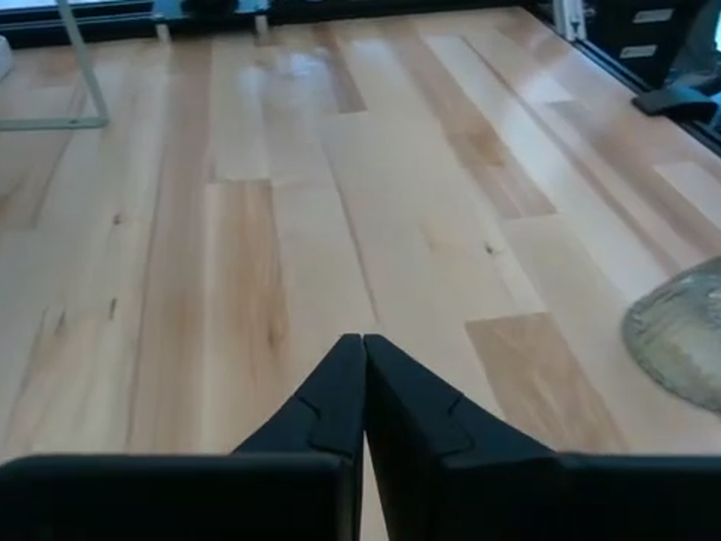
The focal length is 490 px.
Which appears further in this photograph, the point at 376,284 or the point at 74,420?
the point at 376,284

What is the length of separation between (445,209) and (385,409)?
0.257 meters

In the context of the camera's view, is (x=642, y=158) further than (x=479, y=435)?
Yes

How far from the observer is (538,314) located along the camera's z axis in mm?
264

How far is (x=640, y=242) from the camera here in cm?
30.7

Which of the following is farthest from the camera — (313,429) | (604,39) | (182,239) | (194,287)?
(604,39)

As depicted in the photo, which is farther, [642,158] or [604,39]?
[604,39]

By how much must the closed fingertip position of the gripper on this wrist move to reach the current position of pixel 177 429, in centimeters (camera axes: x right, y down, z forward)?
(-8.2, 5.0, 10.0)

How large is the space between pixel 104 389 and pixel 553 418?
20.8cm

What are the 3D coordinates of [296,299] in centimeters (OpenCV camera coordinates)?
(-3.6, 1.6, 26.6)

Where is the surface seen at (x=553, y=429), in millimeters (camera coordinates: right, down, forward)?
(84, 69, 219)

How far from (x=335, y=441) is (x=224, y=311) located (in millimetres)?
209

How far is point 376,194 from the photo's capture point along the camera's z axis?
0.335 m

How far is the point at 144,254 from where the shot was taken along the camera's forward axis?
0.287 m

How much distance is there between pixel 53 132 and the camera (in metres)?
0.385

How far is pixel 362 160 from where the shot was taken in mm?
364

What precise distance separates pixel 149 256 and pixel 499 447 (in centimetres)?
27.0

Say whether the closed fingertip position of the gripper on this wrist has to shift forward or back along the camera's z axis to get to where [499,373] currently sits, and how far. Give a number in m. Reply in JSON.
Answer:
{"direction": "forward", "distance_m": 0.128}

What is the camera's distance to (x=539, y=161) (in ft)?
1.209

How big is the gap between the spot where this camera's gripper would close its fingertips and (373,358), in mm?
18

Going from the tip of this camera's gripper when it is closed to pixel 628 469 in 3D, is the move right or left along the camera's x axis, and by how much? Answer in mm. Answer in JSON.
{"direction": "right", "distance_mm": 18}

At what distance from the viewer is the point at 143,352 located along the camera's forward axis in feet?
0.779

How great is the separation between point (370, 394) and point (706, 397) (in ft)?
0.696

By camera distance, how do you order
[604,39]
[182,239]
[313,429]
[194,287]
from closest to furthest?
[313,429] → [194,287] → [182,239] → [604,39]

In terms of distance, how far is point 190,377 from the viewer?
228 millimetres

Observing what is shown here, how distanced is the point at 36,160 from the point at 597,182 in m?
0.416

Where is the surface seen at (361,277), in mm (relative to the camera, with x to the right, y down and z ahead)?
(0, 4, 279)
